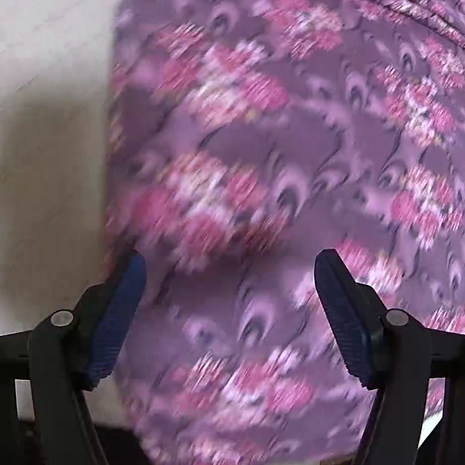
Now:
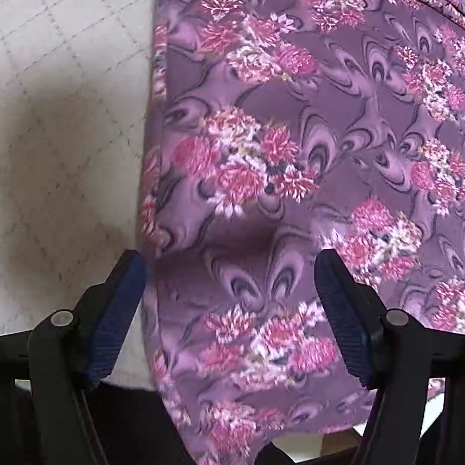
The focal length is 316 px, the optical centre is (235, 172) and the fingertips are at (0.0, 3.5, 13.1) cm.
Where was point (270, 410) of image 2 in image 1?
[250, 445]
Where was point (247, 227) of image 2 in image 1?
[211, 280]
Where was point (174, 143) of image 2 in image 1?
[130, 198]
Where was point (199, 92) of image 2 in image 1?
[158, 138]
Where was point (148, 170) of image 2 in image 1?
[105, 227]
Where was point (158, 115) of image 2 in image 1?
[115, 167]
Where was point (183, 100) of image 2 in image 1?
[140, 149]
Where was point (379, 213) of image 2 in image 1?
[356, 254]
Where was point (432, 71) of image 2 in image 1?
[416, 92]
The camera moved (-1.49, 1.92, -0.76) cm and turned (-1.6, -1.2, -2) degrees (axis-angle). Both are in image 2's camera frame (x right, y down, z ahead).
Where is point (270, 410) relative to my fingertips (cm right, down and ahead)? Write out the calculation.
Match in image 1: (250, 445)
Lens distortion: too large to triangulate
Estimated depth ~ 14.4 cm
Right of the camera ~ 2.0 cm
Down from the camera ~ 13.9 cm
Offset = (right, down, depth) - fingertips = (2.0, 13.9, 14.4) - (0.0, 3.5, 13.1) = (2.0, 10.4, 1.3) cm
Between the fingers? no
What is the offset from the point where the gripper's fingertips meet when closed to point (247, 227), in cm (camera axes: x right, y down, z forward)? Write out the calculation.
Match in image 1: (211, 280)
Lens distortion: too large to triangulate
Estimated depth ~ 14.7 cm
Right of the camera = (x - centre x) * depth / focal length = (247 - 235) * 14.7 / 316 = 0.6 cm
Down from the camera = (y - centre y) * depth / focal length = (227 - 172) * 14.7 / 316 = 2.6 cm
Offset = (right, down, depth) - fingertips = (0.6, 2.6, 14.7) - (0.0, 3.5, 13.1) = (0.6, -0.9, 1.6) cm
Between the fingers? no
